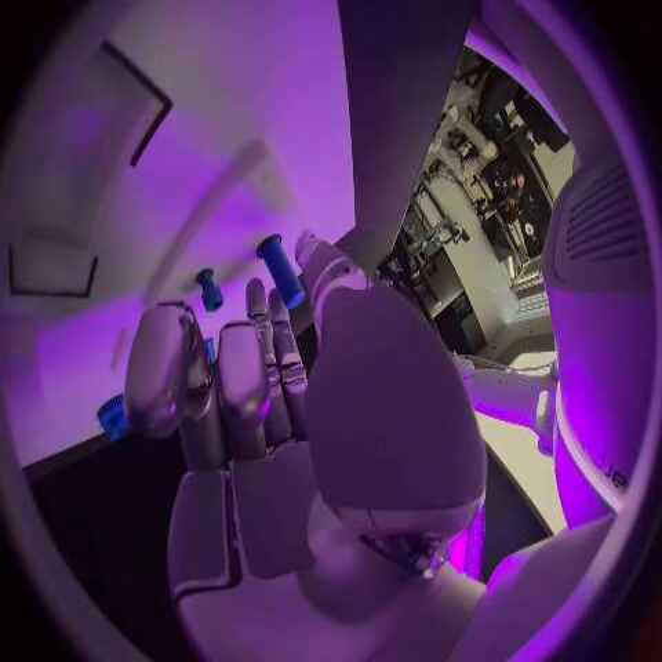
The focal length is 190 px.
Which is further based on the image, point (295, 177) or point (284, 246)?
point (284, 246)

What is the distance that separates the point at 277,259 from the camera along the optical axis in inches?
4.68

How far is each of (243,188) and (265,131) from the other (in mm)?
26

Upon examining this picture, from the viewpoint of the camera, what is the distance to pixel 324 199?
5.29 inches

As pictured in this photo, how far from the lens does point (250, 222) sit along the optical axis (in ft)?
0.330

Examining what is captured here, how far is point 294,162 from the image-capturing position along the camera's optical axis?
87mm

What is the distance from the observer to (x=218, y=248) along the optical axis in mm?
97

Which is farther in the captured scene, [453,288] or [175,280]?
[453,288]

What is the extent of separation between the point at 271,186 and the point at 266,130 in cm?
3.0

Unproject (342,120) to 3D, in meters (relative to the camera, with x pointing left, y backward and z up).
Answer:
(-0.009, -0.080, 0.095)

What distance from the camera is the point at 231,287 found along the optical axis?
0.138 m

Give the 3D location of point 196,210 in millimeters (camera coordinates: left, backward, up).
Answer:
(61, -68, 45)

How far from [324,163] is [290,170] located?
0.026 metres

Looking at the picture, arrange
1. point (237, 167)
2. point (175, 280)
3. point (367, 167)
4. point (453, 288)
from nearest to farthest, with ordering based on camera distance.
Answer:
point (237, 167) → point (175, 280) → point (367, 167) → point (453, 288)

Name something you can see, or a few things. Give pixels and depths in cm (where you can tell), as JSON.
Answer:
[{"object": "blue peg", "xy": [280, 271], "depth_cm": 11.8}, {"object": "board", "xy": [207, 111]}]

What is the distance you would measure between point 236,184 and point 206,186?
1.6 cm

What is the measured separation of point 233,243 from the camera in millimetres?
103

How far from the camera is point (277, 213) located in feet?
0.370
